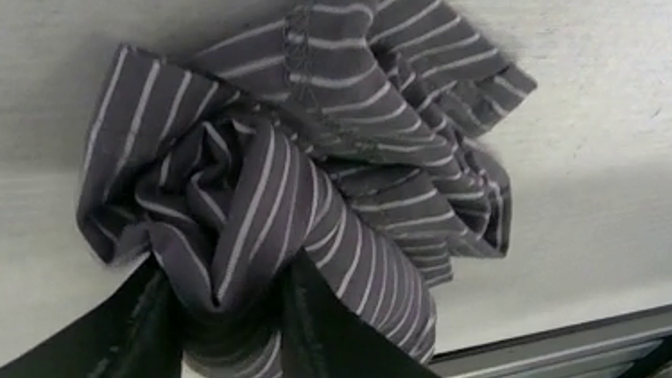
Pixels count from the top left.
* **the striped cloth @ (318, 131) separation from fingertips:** 3 cm
